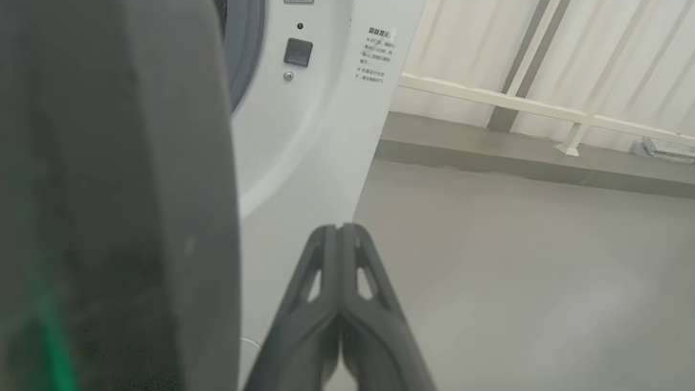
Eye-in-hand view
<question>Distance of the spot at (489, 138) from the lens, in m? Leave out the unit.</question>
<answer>1.51</answer>
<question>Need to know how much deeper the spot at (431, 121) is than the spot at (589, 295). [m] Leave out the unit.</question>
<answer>0.48</answer>
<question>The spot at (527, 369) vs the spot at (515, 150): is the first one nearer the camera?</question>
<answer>yes</answer>
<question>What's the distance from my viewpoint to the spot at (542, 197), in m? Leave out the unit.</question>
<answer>1.41</answer>
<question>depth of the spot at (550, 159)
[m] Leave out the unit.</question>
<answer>1.48</answer>
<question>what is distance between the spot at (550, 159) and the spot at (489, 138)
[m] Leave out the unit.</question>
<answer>0.20</answer>
